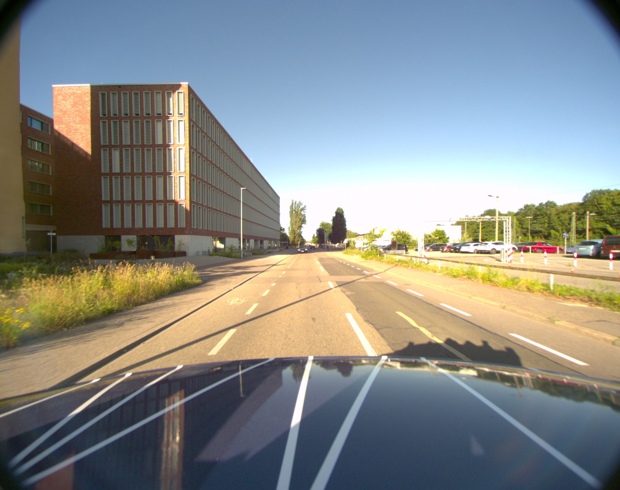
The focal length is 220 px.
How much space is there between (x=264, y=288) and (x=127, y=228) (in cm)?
2744

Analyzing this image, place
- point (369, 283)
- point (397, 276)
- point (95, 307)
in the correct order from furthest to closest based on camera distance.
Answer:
point (397, 276), point (369, 283), point (95, 307)

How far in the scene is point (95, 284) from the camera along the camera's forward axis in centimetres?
626

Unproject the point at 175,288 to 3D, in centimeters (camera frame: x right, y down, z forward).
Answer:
(-497, 152, 798)

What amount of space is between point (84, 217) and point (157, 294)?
101 feet

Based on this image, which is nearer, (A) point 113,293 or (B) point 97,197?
(A) point 113,293

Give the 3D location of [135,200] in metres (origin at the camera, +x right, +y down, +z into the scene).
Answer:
(-21.56, -5.74, 26.64)

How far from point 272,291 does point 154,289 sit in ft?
12.6

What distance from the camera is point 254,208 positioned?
174 feet

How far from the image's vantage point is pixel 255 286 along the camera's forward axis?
9812mm

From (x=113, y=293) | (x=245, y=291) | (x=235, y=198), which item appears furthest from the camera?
(x=235, y=198)

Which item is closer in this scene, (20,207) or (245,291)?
(245,291)

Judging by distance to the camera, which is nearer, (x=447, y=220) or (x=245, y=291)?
(x=245, y=291)

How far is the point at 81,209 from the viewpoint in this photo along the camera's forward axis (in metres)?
26.9

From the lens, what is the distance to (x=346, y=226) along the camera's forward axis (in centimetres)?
7609

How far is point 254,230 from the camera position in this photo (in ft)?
176

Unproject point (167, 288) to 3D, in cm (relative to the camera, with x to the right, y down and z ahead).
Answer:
(-484, 140, 735)

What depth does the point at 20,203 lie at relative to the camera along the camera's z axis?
18.6 meters

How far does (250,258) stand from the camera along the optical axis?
91.8ft

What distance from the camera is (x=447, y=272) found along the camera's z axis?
40.3 ft

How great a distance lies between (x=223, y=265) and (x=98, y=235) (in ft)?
68.4

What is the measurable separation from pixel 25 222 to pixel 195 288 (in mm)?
24025

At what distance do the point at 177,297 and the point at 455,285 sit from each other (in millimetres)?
10729
